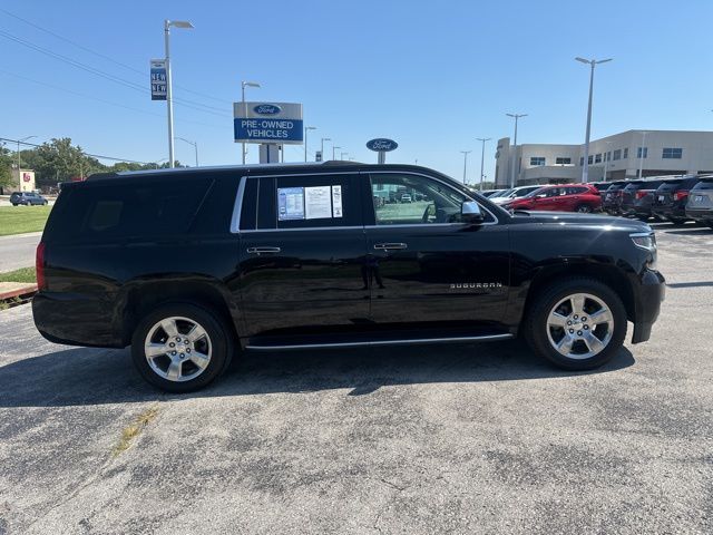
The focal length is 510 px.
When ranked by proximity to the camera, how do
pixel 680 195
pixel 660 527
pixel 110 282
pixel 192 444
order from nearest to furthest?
pixel 660 527
pixel 192 444
pixel 110 282
pixel 680 195

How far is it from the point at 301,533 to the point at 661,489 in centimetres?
196

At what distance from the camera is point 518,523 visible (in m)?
2.56

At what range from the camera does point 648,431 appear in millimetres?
3418

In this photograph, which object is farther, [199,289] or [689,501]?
[199,289]

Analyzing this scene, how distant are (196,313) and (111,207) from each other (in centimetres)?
116

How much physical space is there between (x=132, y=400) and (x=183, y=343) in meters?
0.61

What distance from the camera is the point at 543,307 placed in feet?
14.5

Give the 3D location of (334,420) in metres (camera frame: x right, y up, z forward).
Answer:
(-0.16, -1.12, 3.72)

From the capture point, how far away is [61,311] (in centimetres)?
423

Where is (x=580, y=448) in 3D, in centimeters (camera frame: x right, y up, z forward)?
(143, -115, 324)

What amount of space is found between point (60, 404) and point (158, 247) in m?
1.51

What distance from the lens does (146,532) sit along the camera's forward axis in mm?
2582

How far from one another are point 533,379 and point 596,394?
0.51 meters

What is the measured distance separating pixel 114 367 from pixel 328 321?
232 cm

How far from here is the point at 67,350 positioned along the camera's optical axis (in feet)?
18.4

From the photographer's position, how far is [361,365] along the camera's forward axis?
4832mm

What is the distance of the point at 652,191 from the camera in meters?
19.1

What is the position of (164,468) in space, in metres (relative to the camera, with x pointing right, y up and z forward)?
(-1.20, -1.25, 3.16)

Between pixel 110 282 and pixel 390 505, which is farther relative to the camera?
pixel 110 282

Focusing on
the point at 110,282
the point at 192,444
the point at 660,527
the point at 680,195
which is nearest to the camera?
the point at 660,527

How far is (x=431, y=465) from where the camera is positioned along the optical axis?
3.10 metres

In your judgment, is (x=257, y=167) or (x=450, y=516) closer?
(x=450, y=516)
